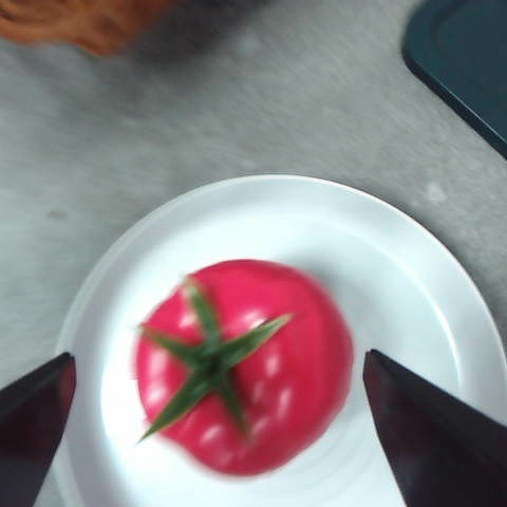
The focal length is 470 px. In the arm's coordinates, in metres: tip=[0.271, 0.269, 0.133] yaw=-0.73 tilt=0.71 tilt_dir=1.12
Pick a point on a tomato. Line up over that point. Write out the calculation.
Tomato: at (245, 411)
Where the gripper would land: (243, 373)
Gap right in the image: about 0.001 m
Gap up in the image: about -0.011 m
Image right, in the arm's axes = (cos(yaw), sin(yaw)) = (cos(-0.73), sin(-0.73)) = (0.745, -0.667)
Image up, in the arm's axes = (-sin(yaw), cos(yaw)) = (0.667, 0.745)
Move = gap right * image right + gap up * image up = 0.001 * (0.745, -0.667) + (-0.011) * (0.667, 0.745) = (-0.007, -0.009) m
Goal = tip + move = (0.271, 0.269) + (-0.007, -0.009) = (0.264, 0.260) m
Length of the move = sqrt((-0.007)^2 + (-0.009)^2) = 0.011 m
Lined up before the move (within 0.02 m)? 0.011 < 0.02, so yes
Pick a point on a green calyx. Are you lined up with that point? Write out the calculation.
Green calyx: at (209, 359)
Where the gripper would land: (243, 373)
Gap right in the image: about -0.010 m
Gap up in the image: about 0.004 m
Image right, in the arm's axes = (cos(yaw), sin(yaw)) = (cos(-0.73), sin(-0.73)) = (0.745, -0.667)
Image up, in the arm's axes = (-sin(yaw), cos(yaw)) = (0.667, 0.745)
Move = gap right * image right + gap up * image up = -0.010 * (0.745, -0.667) + 0.004 * (0.667, 0.745) = (-0.005, 0.010) m
Goal = tip + move = (0.271, 0.269) + (-0.005, 0.010) = (0.266, 0.279) m
Length of the move = sqrt((-0.005)^2 + 0.010^2) = 0.011 m
Lined up (within 0.02 m)? 0.011 < 0.02, so yes
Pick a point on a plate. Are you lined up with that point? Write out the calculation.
Plate: at (412, 305)
Where the gripper would land: (243, 373)
Gap right in the image: about 0.063 m
Gap up in the image: about 0.032 m
Image right, in the arm's axes = (cos(yaw), sin(yaw)) = (cos(-0.73), sin(-0.73)) = (0.745, -0.667)
Image up, in the arm's axes = (-sin(yaw), cos(yaw)) = (0.667, 0.745)
Move = gap right * image right + gap up * image up = 0.063 * (0.745, -0.667) + 0.032 * (0.667, 0.745) = (0.068, -0.018) m
Goal = tip + move = (0.271, 0.269) + (0.068, -0.018) = (0.339, 0.251) m
Length of the move = sqrt(0.068^2 + (-0.018)^2) = 0.070 m
Lined up (within 0.02 m)? 0.070 >= 0.02, so no
